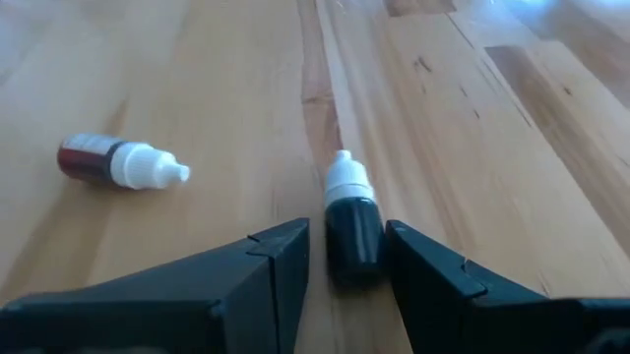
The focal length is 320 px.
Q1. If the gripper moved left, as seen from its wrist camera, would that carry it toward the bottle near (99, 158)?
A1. yes

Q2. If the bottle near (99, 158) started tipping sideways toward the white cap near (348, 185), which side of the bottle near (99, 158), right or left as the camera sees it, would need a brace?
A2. right

